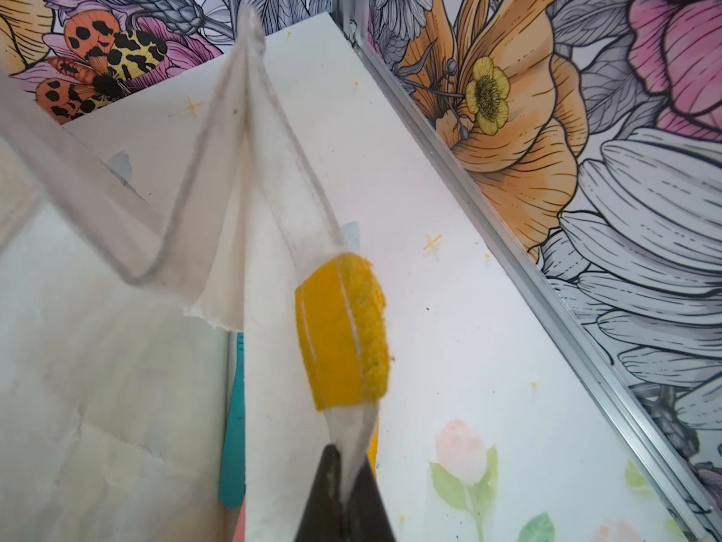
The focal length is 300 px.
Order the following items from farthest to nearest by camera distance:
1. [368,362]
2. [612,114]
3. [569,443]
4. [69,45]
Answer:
1. [69,45]
2. [569,443]
3. [612,114]
4. [368,362]

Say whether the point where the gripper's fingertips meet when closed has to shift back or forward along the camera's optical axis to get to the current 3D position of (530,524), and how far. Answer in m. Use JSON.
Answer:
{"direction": "forward", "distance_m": 0.155}

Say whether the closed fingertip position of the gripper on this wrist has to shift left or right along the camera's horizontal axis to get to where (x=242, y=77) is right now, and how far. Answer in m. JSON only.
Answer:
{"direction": "left", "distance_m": 0.032}

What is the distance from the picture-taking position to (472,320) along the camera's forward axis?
297 millimetres

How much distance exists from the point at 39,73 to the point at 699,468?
761mm

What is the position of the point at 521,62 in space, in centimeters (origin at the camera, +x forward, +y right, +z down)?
(28.5, 14.0, -17.1)

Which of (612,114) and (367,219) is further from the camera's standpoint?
(367,219)

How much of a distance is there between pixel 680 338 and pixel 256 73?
1.176 ft

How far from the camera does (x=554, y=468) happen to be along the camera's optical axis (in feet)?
0.860

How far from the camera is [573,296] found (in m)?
0.342

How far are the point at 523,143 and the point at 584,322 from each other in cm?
18.9

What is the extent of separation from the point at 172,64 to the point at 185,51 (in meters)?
0.023

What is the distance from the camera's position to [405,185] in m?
0.343

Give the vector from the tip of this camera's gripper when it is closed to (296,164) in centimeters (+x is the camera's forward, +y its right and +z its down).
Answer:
(0.6, -1.6, -8.6)

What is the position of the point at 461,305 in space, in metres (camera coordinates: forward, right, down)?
(0.301, 0.096, 0.032)

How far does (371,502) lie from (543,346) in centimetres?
27.9

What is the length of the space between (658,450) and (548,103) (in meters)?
0.329

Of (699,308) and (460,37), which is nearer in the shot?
(699,308)

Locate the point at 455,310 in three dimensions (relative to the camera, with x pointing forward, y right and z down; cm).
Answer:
(29.9, 9.0, 3.7)

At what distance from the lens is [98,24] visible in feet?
1.019

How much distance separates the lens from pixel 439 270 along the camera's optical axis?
0.311 meters

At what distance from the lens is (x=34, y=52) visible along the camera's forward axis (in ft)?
0.969

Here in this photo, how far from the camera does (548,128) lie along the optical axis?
28.9 centimetres

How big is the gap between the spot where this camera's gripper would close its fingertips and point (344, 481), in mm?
19

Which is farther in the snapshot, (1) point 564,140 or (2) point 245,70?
(1) point 564,140

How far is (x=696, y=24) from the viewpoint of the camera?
187mm

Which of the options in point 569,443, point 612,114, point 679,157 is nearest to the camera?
point 679,157
